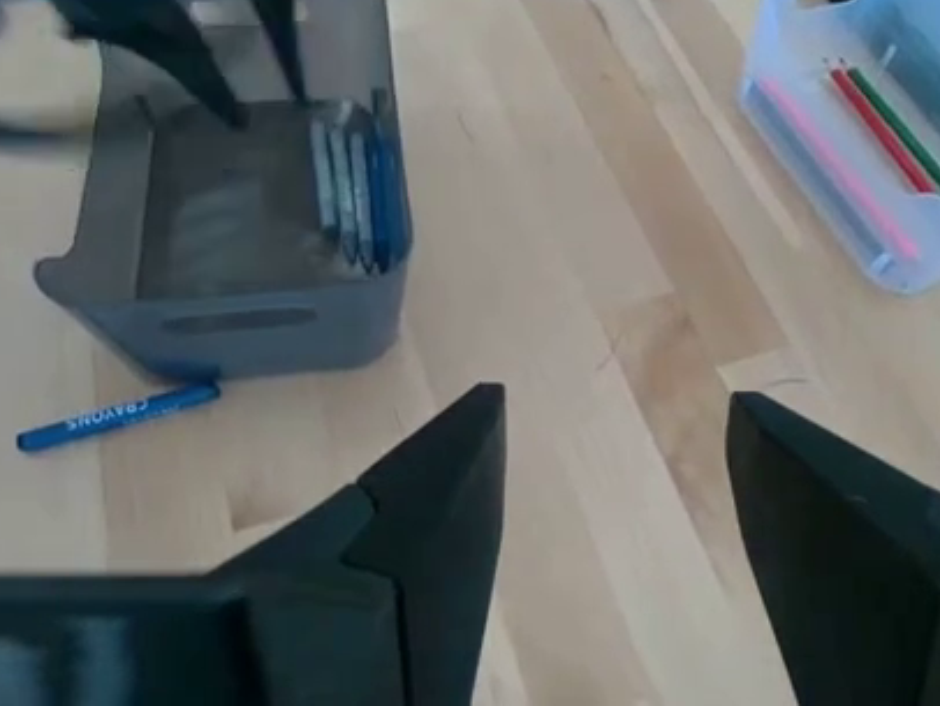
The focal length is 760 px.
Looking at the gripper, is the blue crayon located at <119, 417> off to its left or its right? left
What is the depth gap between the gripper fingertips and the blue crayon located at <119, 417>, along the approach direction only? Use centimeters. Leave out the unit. 18.7
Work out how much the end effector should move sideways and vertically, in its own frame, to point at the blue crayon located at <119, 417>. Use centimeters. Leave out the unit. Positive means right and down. -19.9, 11.2
